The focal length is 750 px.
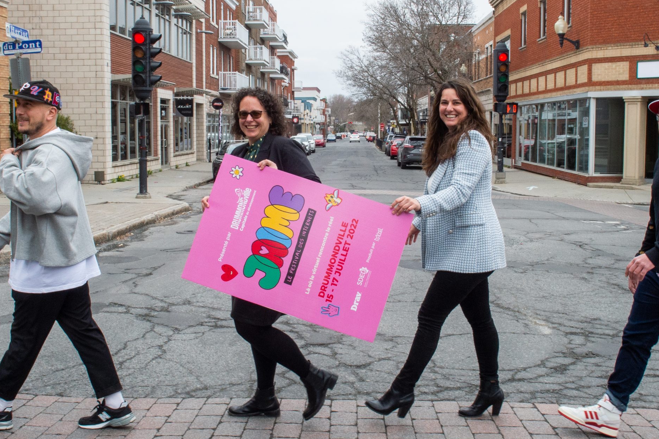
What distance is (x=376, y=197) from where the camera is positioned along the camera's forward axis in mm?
17599

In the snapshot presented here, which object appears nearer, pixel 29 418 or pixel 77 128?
pixel 29 418

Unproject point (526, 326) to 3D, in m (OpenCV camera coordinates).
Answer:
(1.65, 0.90, 6.26)

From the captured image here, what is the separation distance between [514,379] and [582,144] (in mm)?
19591

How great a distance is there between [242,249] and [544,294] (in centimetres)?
441

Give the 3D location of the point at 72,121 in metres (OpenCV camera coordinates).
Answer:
(-7.54, -2.89, 22.23)

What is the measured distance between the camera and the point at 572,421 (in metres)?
4.10

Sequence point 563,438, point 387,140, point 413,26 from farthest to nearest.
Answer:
point 387,140 → point 413,26 → point 563,438

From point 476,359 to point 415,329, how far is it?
3.18 feet

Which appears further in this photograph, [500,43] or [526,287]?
[500,43]

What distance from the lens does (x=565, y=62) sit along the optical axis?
24514mm

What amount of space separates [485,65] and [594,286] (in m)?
32.2

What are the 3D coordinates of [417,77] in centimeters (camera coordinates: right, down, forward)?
(491, -792, 4164)

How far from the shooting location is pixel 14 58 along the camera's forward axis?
1063 cm

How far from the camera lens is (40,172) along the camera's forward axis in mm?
3710

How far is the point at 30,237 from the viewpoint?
387 centimetres

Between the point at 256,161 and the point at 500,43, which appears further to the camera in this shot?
the point at 500,43

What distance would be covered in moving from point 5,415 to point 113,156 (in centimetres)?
2046

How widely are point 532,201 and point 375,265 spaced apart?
14.7 metres

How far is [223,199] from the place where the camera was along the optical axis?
13.3ft

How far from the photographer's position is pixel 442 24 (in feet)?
130

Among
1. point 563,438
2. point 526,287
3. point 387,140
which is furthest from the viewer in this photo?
point 387,140

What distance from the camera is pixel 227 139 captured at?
1781 inches
